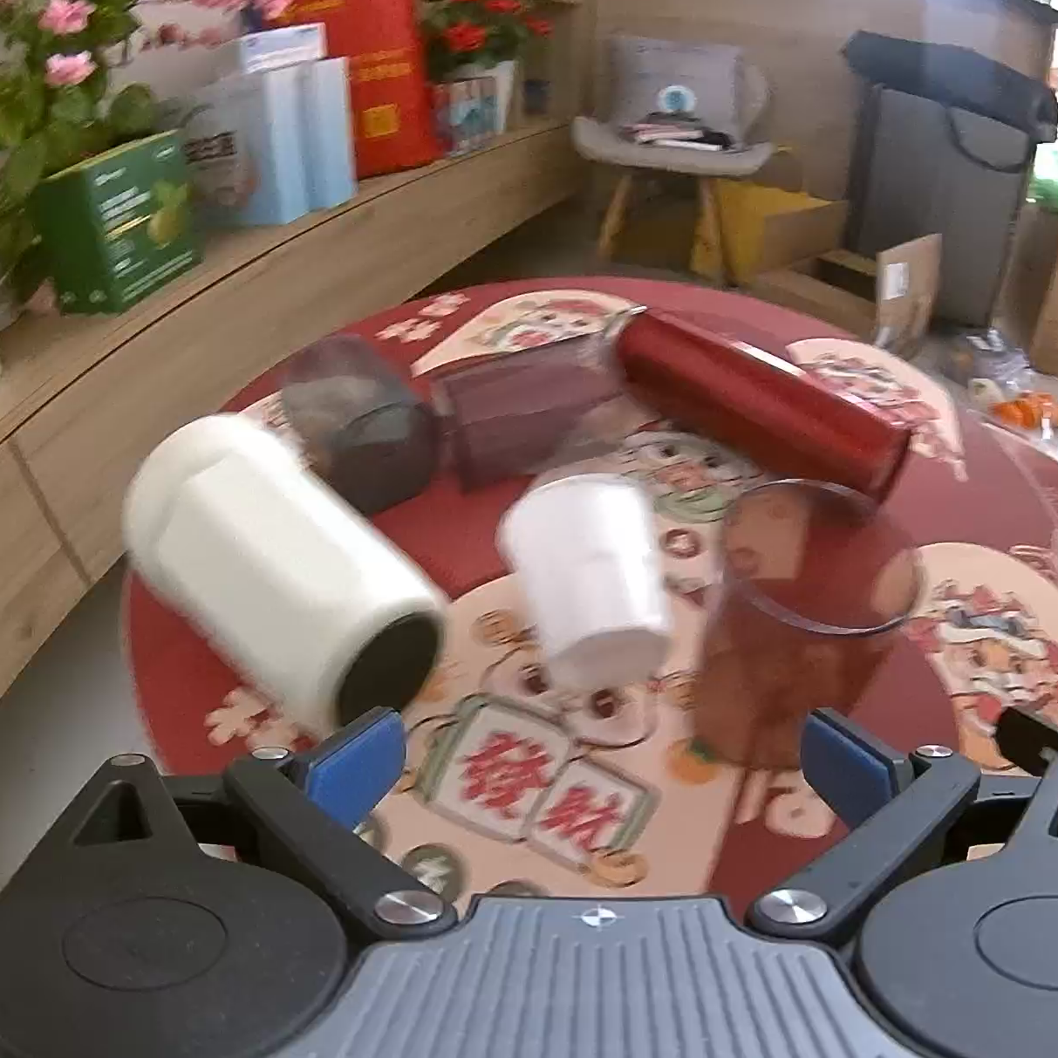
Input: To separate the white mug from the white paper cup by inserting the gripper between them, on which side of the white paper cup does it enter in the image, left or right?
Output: Left.
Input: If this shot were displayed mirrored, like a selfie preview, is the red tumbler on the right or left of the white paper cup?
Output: Left.
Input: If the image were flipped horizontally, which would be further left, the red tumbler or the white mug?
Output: The red tumbler.
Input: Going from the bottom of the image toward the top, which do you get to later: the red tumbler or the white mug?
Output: The red tumbler.
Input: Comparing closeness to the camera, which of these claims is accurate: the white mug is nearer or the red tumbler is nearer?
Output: The white mug is nearer.
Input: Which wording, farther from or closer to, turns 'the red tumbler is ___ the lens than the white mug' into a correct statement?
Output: Farther from.
